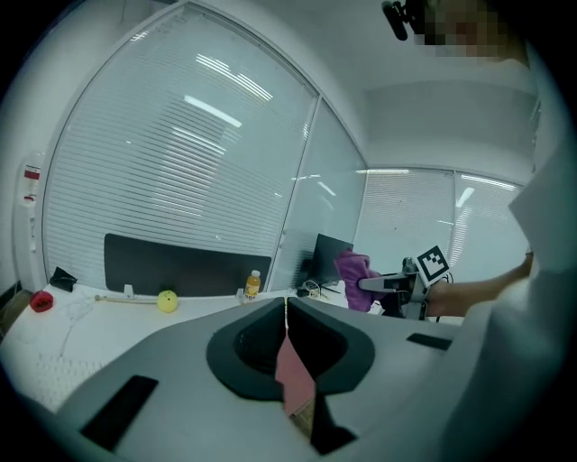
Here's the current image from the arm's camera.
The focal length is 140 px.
(1) Let me know the depth of the cloth at column 353, row 268. Use mm.
Solution: roughly 279 millimetres
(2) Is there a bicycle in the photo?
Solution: No, there is no bicycle in the photo.
(3) What's nearer the camera in this picture, the point at column 380, row 203 or the point at column 198, row 300?
Solution: the point at column 198, row 300
(4) When you look at this photo, can you tell me which of the two, the point at column 210, row 297 or the point at column 187, row 165, is positioned farther away from the camera that took it?
Solution: the point at column 210, row 297
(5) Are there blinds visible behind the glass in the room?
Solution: Yes, horizontal blinds are visible behind the glass.
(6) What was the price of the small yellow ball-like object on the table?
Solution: The photo does not reveal its price.
